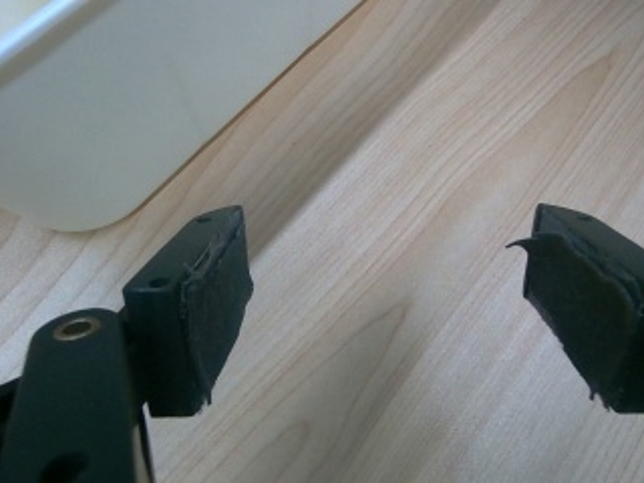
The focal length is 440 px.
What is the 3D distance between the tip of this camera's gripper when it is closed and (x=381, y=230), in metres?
0.049

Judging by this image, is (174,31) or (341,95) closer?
(174,31)

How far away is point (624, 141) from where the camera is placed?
166mm

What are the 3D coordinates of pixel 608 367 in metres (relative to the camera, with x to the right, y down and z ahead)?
(0.051, 0.022, 0.073)

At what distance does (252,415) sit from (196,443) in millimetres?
18

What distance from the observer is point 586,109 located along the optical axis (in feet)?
0.561

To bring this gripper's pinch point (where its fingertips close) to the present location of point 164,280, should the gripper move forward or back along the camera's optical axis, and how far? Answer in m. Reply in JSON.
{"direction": "back", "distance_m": 0.032}

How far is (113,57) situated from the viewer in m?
0.103

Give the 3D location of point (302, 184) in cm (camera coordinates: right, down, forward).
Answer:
(-0.7, -2.1, 16.1)

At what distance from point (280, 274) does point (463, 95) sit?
10.3 cm

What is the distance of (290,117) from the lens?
6.67 inches

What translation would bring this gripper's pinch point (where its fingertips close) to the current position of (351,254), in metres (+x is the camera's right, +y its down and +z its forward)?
(-0.003, 0.009, 0.045)

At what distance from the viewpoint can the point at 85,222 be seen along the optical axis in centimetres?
14.4

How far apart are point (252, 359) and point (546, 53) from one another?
0.172 meters

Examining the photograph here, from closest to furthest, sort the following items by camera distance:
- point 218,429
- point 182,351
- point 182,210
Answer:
1. point 182,351
2. point 218,429
3. point 182,210

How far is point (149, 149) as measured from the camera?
0.452 feet

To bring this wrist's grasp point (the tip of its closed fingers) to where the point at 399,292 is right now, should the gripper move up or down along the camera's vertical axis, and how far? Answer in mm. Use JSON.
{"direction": "down", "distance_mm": 22}

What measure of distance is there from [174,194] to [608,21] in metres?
0.202

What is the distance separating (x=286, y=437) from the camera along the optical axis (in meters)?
0.134

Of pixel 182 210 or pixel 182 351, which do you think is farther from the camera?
pixel 182 210

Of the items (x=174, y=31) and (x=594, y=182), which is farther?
(x=594, y=182)

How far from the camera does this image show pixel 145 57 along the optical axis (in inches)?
4.39

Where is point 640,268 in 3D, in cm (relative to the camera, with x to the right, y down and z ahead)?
(5.4, 0.5, 6.9)

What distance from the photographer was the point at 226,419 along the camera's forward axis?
13.6 cm

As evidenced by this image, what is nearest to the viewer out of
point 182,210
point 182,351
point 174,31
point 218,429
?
point 182,351

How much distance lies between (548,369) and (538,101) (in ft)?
0.349

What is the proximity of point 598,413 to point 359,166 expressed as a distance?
0.384 feet
